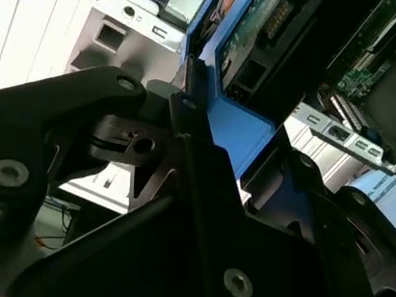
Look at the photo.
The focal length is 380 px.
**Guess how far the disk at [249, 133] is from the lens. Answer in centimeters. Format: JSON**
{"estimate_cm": 13.2}

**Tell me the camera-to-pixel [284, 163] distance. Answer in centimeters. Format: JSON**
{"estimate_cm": 12.6}

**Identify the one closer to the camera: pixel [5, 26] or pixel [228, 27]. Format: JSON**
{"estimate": "pixel [228, 27]"}

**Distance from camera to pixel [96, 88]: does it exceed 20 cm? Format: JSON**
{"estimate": false}

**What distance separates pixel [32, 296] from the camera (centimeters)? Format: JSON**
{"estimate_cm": 5.7}

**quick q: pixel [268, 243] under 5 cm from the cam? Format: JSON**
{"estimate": false}

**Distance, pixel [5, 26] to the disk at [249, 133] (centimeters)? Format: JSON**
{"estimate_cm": 43.5}

